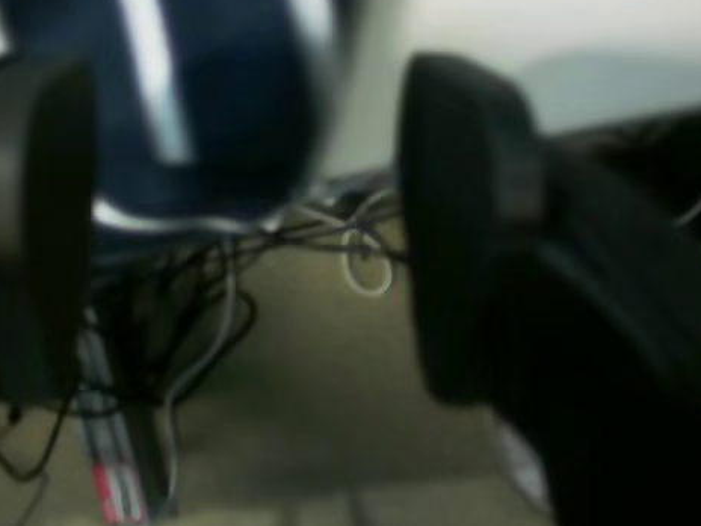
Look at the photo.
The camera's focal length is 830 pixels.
Input: Find the distance between the spot at (283, 24) and the camera. In centimetres, please.
Output: 12.9 centimeters.
Input: Am I right that the spot at (41, 519) is closer to the camera than the spot at (82, 12), or not?
Output: Nope.
Input: How far does the spot at (240, 343) lie from the point of view of this shot, in centimetres?
Output: 88.5 centimeters.
Input: Given the spot at (349, 433) and the spot at (419, 44), return the one closer to the camera.
Output: The spot at (419, 44).
Input: How far into the scene is the spot at (281, 467), counting from the camera, in centimetres?
Output: 92.5 centimeters.
Input: Roughly how far is the spot at (41, 519) from the spot at (281, 467) in the actual scene, in centimetres?
Output: 29.8 centimeters.
Input: Any idea how far the spot at (240, 343) is from the spot at (283, 24), in centimetres?
Output: 77.4 centimeters.
